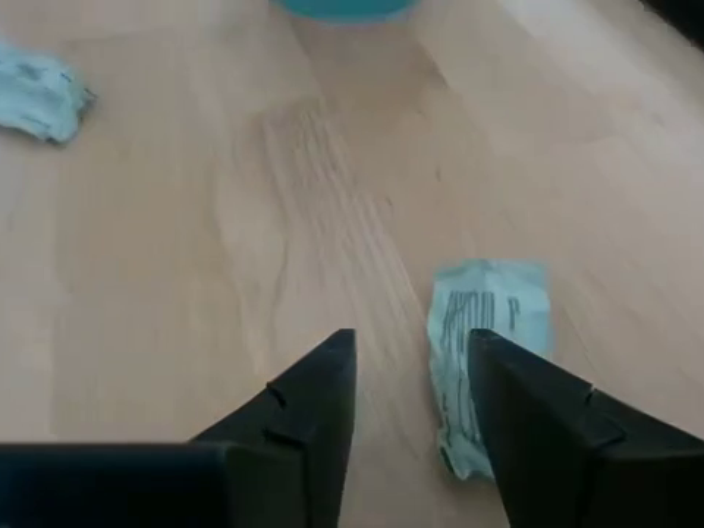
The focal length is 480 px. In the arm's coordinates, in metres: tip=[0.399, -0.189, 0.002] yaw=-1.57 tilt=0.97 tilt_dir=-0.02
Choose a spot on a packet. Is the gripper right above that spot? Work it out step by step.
Packet: pixel (465, 310)
Where the gripper would land: (406, 369)
Offset right in the image: about 0.017 m
Offset up in the image: about 0.015 m
Image right, in the arm's axes = (cos(yaw), sin(yaw)) = (cos(-1.57), sin(-1.57)) = (0.001, -1.000)
Image up, in the arm's axes = (-sin(yaw), cos(yaw)) = (1.000, 0.001)
Move = offset right * image right + offset up * image up = 0.017 * (0.001, -1.000) + 0.015 * (1.000, 0.001) = (0.015, -0.017) m
Goal = tip + move = (0.399, -0.189) + (0.015, -0.017) = (0.414, -0.206) m
Length of the move = sqrt(0.015^2 + (-0.017)^2) = 0.023 m
Lined up (within 0.02 m)? 0.023 >= 0.02, so no
